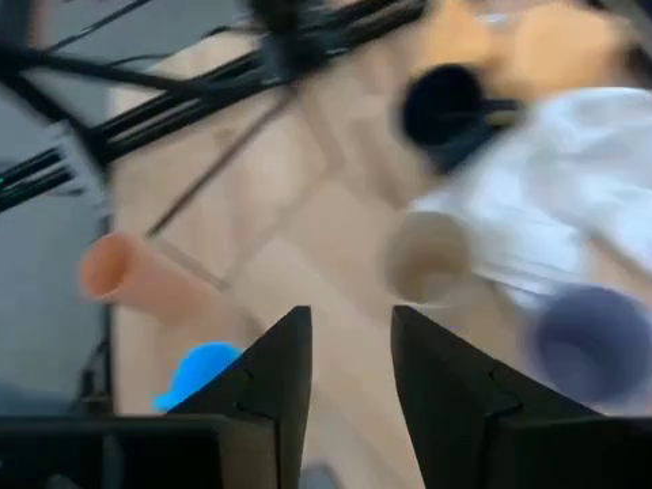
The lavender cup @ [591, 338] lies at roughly 32 cm from the camera.
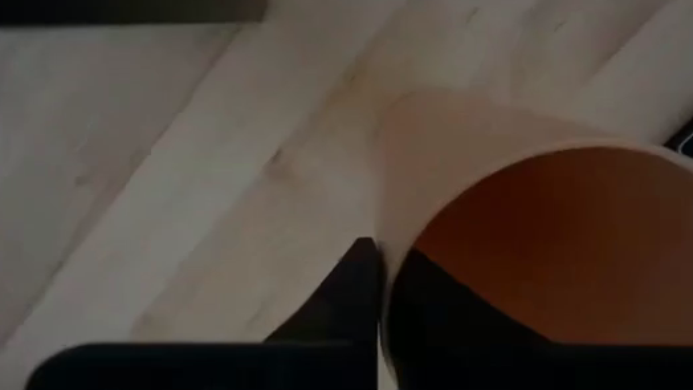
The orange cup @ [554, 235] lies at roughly 15 cm from the camera.
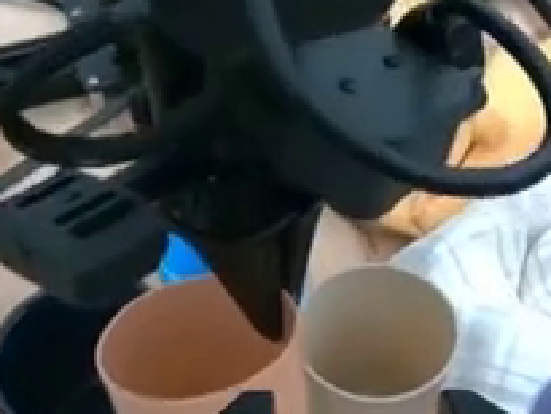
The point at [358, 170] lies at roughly 25 cm from the camera.
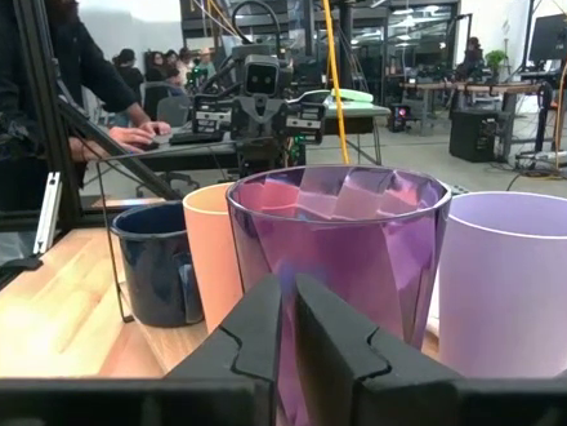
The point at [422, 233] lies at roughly 14 cm from the camera.
